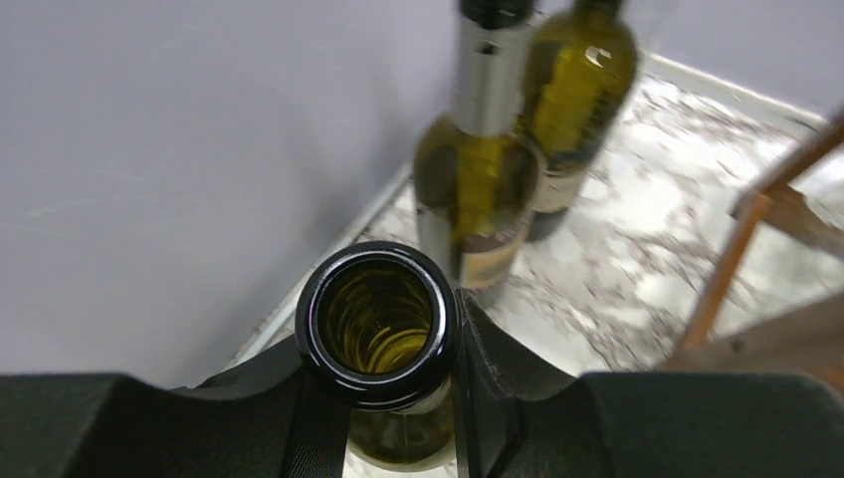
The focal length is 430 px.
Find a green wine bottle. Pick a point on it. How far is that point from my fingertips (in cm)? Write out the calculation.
Where the fingertips would meet: pixel (404, 299), depth ≈ 14.9 cm
Green wine bottle: pixel (476, 164), depth ≈ 20.8 cm
Forward = object depth - fingertip depth = 20.8 - 14.9 = 5.9 cm
Right of the fingertips ≈ 3.1 cm
Down from the fingertips ≈ -5.7 cm
Straight-line distance = √(forward² + right² + down²) = √(5.9² + 3.1² + (-5.7)²) = 8.8 cm
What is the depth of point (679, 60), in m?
0.514
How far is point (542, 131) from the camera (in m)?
0.275
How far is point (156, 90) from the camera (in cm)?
22.0
